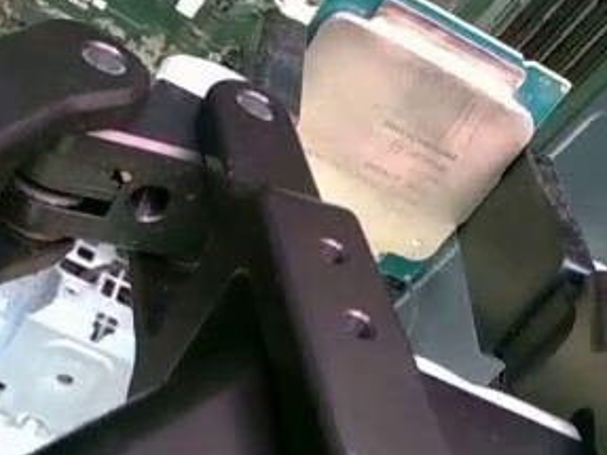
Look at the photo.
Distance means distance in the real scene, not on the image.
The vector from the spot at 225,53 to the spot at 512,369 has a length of 0.219 m.
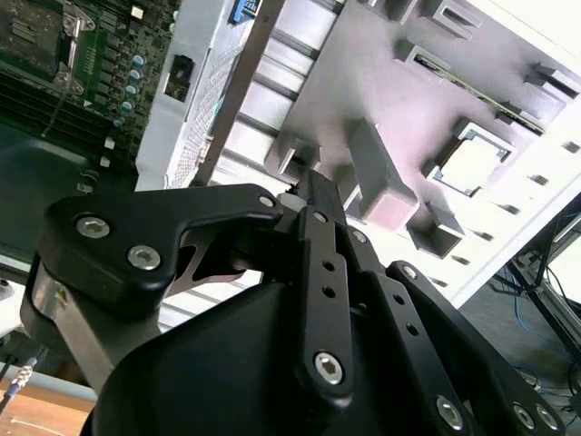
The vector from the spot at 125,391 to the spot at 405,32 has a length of 0.321 m.
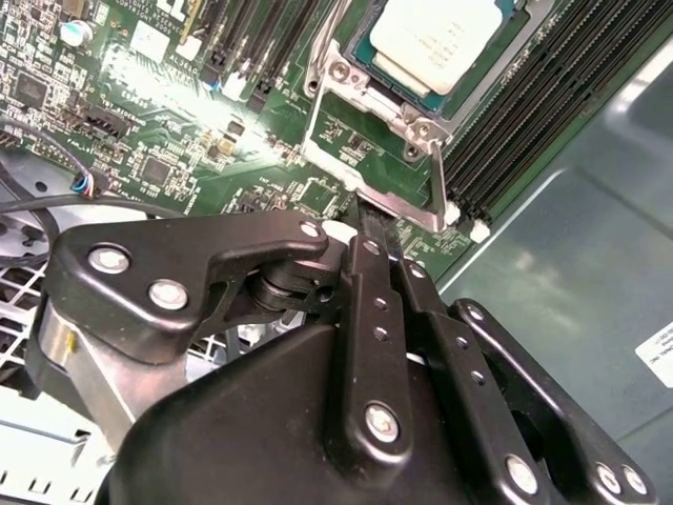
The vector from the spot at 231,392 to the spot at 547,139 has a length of 0.197 m.
